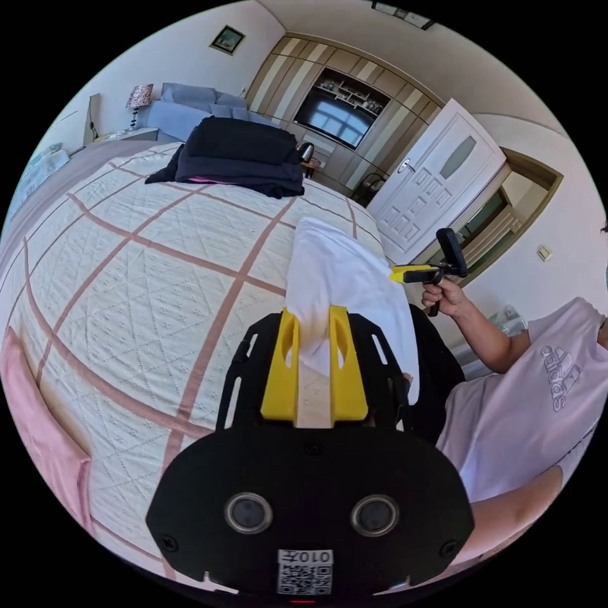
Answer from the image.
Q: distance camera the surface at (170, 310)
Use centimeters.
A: 14.8 cm.
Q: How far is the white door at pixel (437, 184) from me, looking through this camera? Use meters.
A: I'd estimate 1.174 m.
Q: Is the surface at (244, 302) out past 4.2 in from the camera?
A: Yes.
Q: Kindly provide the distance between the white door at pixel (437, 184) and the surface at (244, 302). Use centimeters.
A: Somewhere around 206.2 cm.
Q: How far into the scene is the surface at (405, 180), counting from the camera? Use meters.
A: It's roughly 1.271 m from the lens.
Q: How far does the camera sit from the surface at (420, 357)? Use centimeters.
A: Looks like 39.5 cm.
